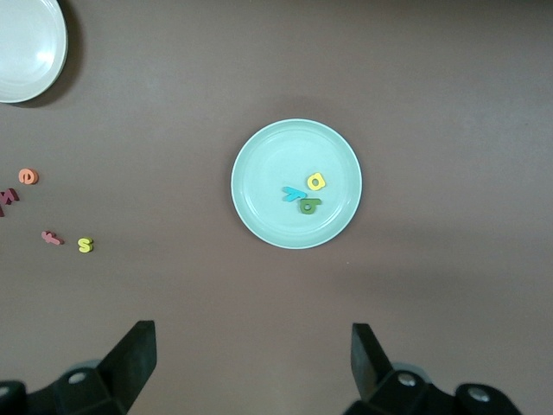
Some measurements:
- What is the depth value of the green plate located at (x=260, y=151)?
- The depth is 51.6 centimetres.
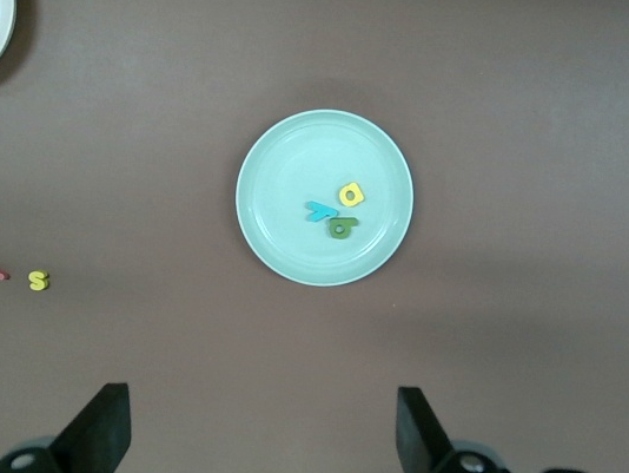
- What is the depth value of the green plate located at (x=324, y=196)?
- The depth is 53.0 centimetres.
